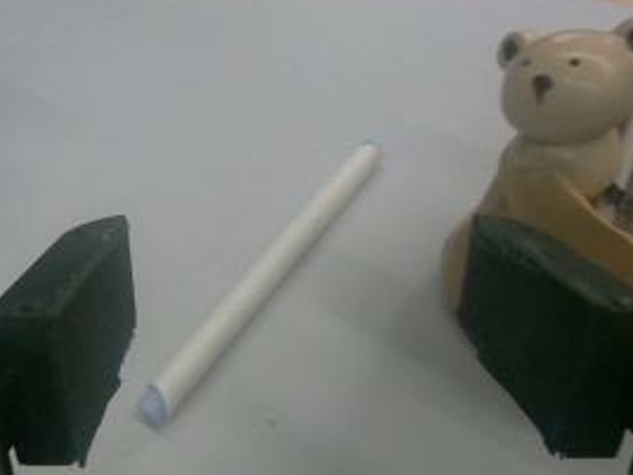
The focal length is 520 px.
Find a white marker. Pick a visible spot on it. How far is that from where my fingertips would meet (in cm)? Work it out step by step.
Where the fingertips would meet: pixel (302, 282), depth: about 11.2 cm
White marker: pixel (204, 346), depth: about 17.8 cm
Ahead = object depth - fingertip depth = 17.8 - 11.2 = 6.6 cm
Right of the fingertips: about -2.9 cm
Down from the fingertips: about 2.6 cm
Straight-line distance = sqrt(ahead^2 + right^2 + down^2) = sqrt(6.6^2 + (-2.9)^2 + 2.6^2) = 7.7 cm
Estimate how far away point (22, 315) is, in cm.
6.8
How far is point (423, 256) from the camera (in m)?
0.202
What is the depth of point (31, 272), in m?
0.079
